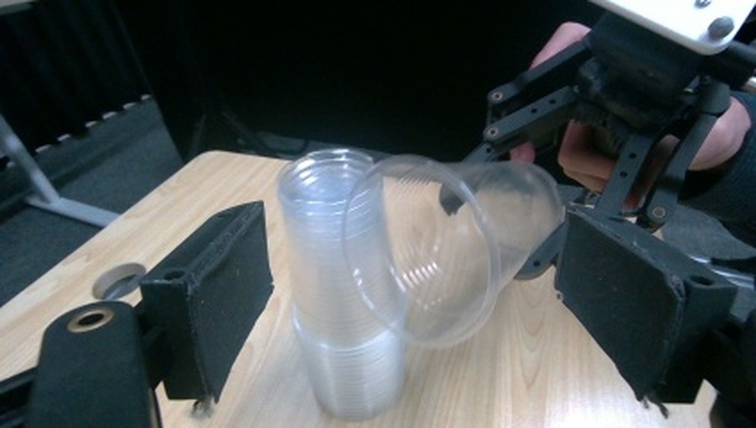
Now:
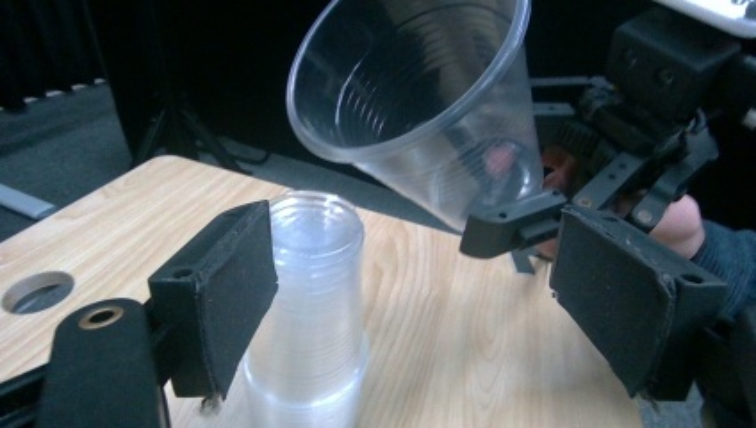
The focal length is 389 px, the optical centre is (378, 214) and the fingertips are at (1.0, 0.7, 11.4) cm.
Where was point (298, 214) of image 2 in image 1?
[317, 173]
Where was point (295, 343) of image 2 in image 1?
[333, 288]
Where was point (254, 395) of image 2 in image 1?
[306, 344]
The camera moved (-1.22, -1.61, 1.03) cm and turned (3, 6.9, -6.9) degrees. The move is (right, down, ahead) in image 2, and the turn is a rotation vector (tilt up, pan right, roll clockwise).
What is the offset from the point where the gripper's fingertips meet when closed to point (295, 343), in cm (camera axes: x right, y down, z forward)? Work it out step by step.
In image 1: (333, 288)
Lens distortion: small
Corrected for the turn = (333, 288) rotated by (-3, -6.9, 6.9) degrees = (274, 302)
Shift in y = 302 − 343 = -41 px
Pixels from centre = 302 − 214 = 88 px
Depth = (focal length × move down − pixels from centre × move ahead) / shift = (389 × (-1.61) − 88 × 1.03) / (-41) = (-626.29 − 90.64) / (-41) = -716.93 / (-41) = 17.5 cm
Right of the camera = (x − centre x) × depth / focal length = (295 − 378) × 17.5 / 389 = -3.7 cm
Down from the camera = (y − centre y) × depth / focal length = (343 − 214) × 17.5 / 389 = 5.8 cm
From the fingertips = (right, down, depth) − fingertips = (-3.7, 5.8, 17.5) − (1.0, 0.7, 11.4) = (-4.7, 5.1, 6.1) cm
Between the fingers? no
